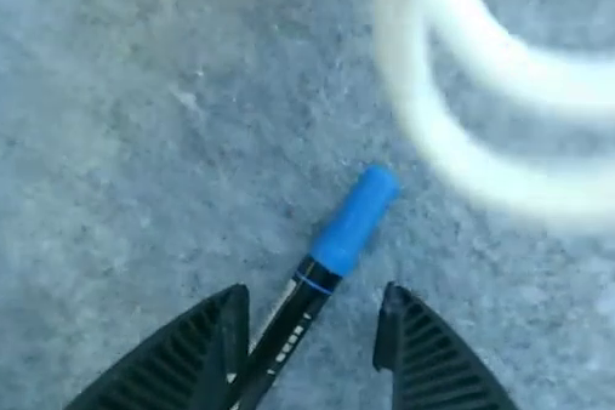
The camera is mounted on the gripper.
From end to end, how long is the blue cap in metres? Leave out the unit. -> 0.027
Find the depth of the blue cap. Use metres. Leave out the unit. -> 0.124
